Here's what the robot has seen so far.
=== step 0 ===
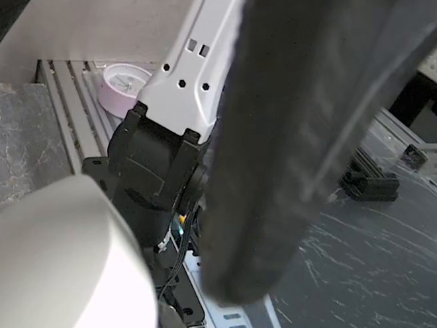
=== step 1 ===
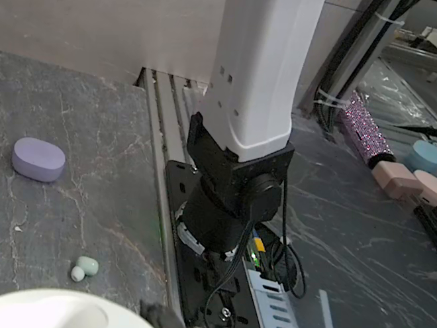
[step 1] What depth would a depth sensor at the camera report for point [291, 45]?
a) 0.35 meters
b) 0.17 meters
a) 0.35 meters
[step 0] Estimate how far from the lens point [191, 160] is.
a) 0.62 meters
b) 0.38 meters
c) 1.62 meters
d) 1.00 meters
b) 0.38 meters
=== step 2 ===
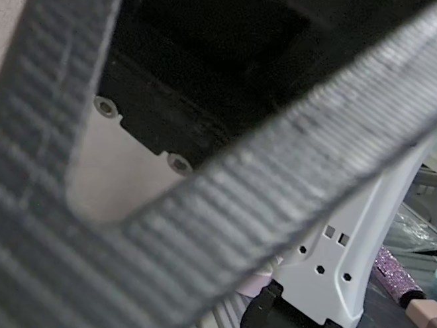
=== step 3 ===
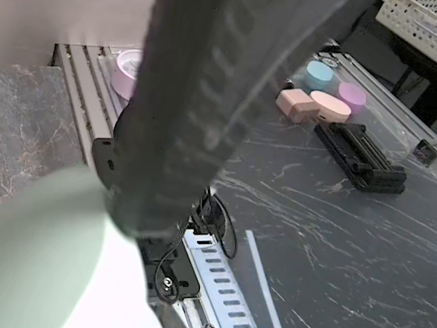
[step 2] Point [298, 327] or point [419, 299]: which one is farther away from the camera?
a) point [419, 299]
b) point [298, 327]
a) point [419, 299]
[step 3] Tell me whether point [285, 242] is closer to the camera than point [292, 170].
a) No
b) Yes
b) Yes
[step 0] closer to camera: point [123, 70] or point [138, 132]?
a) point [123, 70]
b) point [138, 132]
b) point [138, 132]
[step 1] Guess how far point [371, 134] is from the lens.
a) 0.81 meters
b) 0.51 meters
a) 0.81 meters
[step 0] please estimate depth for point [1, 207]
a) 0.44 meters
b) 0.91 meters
a) 0.44 meters
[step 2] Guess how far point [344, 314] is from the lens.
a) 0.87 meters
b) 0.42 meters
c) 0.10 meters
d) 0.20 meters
b) 0.42 meters
